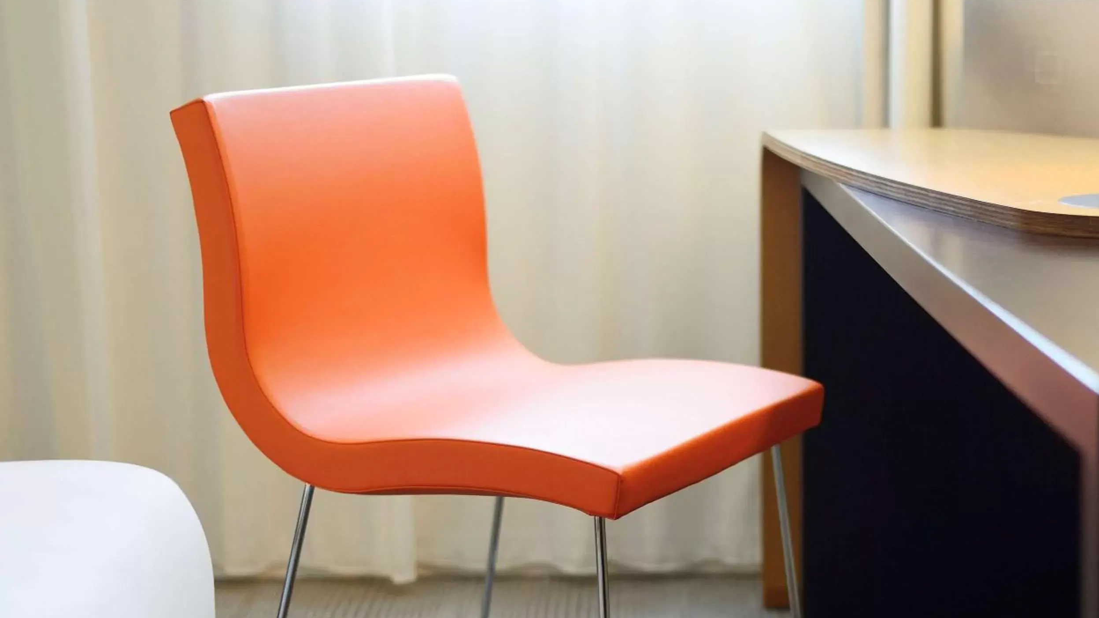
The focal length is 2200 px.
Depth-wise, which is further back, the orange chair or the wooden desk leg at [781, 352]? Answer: The wooden desk leg is the farther one.
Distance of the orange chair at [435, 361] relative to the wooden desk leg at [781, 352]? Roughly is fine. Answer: The distance is about 68 centimeters.
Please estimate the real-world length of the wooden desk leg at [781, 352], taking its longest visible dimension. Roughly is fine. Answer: 65 centimeters, roughly.
